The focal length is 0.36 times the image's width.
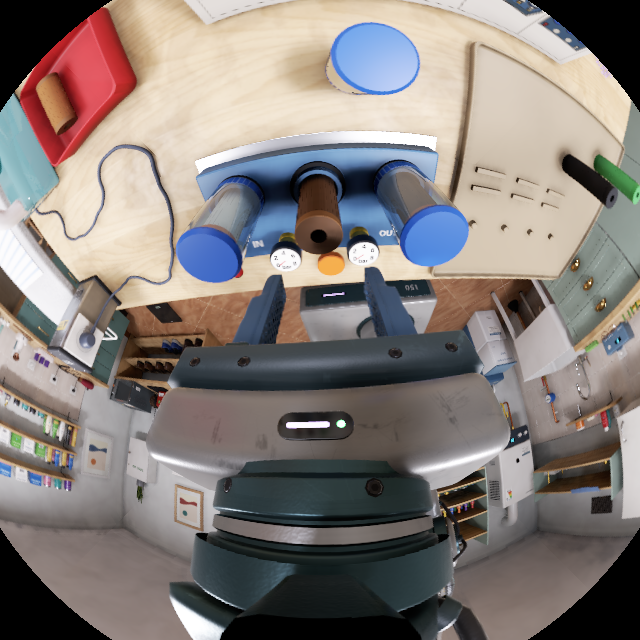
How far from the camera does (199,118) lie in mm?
162

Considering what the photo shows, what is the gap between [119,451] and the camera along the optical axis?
1647 mm

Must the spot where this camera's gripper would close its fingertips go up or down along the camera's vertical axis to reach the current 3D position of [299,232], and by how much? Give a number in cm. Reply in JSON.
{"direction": "up", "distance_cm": 3.8}

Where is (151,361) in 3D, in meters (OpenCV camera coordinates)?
(-1.842, 0.454, 2.018)

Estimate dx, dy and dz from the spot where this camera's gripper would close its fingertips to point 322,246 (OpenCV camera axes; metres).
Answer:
(-0.001, -0.030, 0.011)

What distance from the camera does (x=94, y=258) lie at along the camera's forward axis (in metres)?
0.299

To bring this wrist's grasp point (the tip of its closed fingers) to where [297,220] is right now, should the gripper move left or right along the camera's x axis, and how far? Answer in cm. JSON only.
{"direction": "left", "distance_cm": 2.0}

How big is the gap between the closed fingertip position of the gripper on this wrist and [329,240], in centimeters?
3.4

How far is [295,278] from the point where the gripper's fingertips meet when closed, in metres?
0.238

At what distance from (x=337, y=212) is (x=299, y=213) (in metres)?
0.030

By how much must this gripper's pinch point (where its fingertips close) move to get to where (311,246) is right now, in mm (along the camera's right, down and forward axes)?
(-9, -30, 10)

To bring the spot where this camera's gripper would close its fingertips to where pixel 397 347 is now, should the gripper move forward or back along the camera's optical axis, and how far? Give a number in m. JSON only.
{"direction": "back", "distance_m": 0.089}

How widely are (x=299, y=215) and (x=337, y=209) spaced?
33mm

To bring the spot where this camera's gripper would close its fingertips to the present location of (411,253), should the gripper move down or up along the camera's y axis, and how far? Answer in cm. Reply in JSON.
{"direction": "up", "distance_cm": 2.4}

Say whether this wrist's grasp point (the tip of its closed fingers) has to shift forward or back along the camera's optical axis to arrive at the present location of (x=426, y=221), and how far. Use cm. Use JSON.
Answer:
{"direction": "back", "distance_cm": 2.4}

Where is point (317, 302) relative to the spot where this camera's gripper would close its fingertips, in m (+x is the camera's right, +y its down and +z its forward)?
(-0.009, -0.016, 0.400)

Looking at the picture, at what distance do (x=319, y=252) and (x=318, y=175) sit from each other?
0.093 meters

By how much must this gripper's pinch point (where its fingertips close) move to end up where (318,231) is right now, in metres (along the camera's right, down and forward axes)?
(-0.004, -0.045, 0.017)

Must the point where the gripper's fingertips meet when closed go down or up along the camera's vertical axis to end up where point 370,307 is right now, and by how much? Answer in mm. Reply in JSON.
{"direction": "down", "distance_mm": 19}

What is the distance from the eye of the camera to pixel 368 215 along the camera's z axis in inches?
9.90
